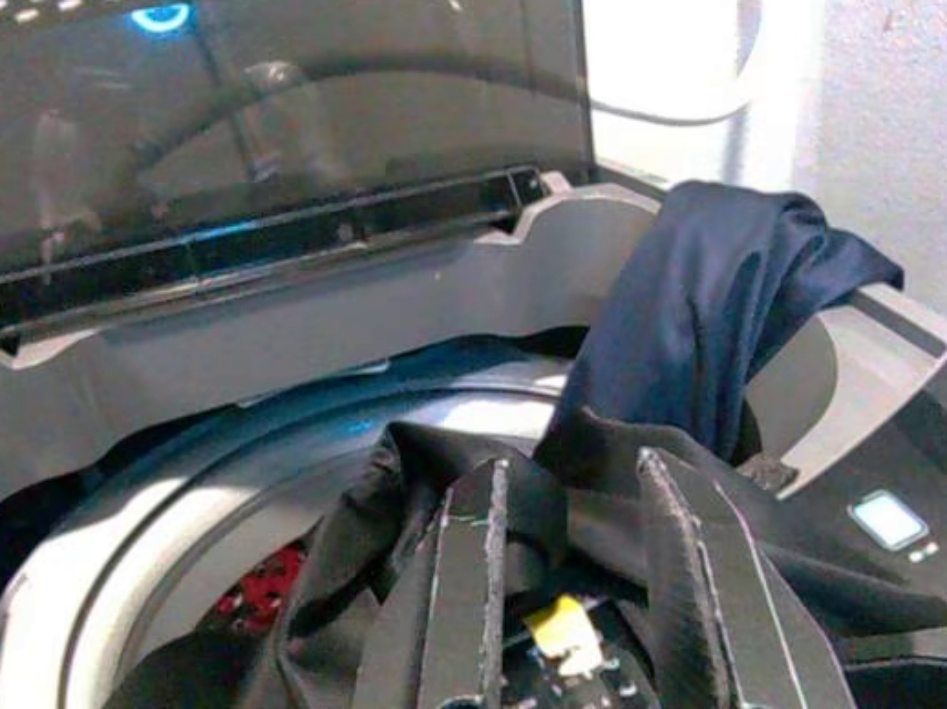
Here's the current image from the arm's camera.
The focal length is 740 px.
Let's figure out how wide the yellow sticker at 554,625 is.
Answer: 1.6 centimeters
